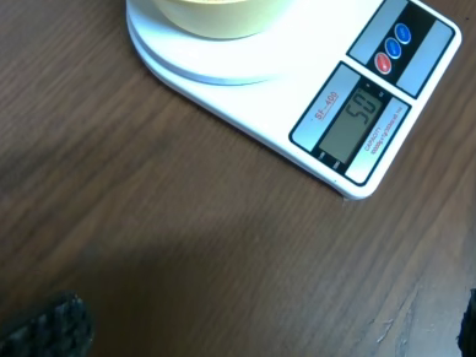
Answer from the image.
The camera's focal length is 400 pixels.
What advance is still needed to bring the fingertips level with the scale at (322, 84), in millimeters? 184
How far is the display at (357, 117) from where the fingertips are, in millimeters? 179
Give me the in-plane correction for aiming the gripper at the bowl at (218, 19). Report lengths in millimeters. left: 32, then up: 54
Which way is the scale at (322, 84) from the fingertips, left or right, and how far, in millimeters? right: 27
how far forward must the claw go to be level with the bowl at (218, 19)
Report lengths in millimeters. 161
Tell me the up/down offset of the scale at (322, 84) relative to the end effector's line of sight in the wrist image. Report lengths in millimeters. up: 14
